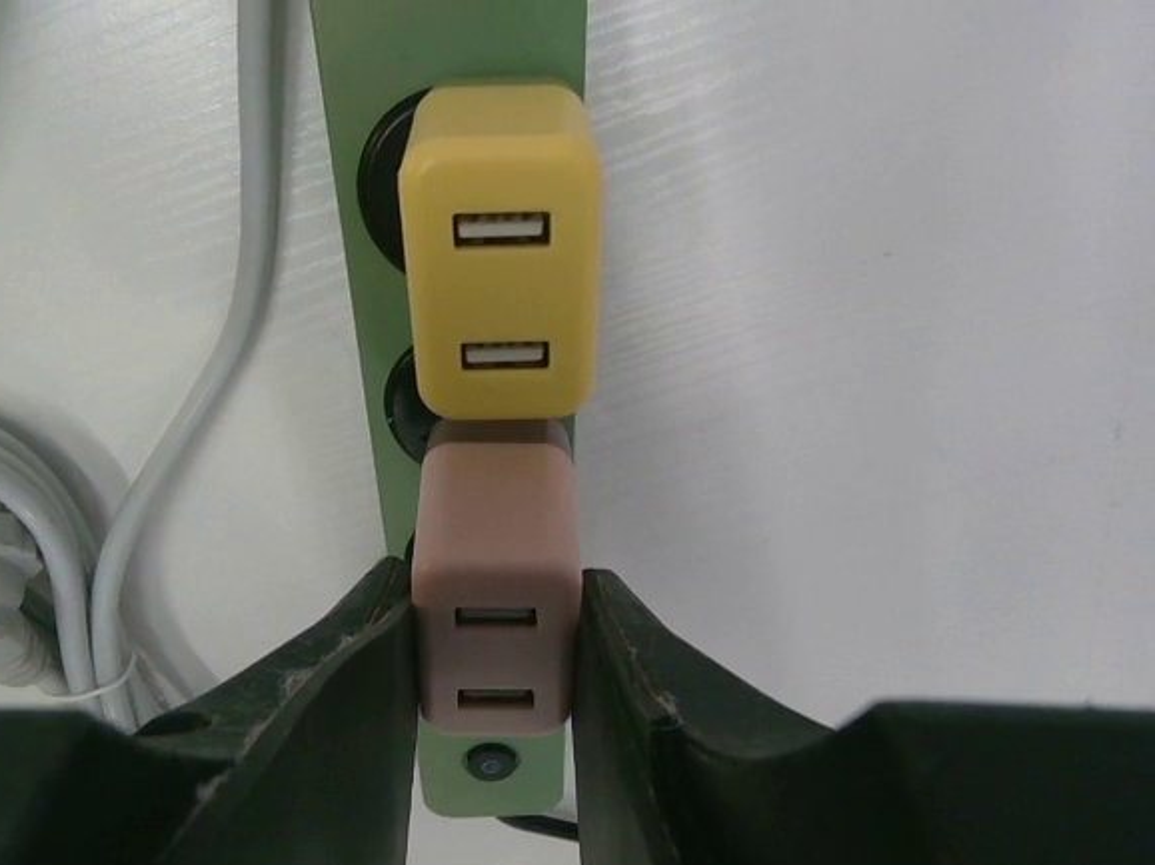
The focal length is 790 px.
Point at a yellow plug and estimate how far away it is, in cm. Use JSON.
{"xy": [500, 170], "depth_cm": 9.5}
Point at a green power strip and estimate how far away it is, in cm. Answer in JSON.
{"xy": [384, 50], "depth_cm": 12.8}
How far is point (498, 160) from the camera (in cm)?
9.4
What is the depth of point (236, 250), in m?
0.175
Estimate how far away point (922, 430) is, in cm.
21.0
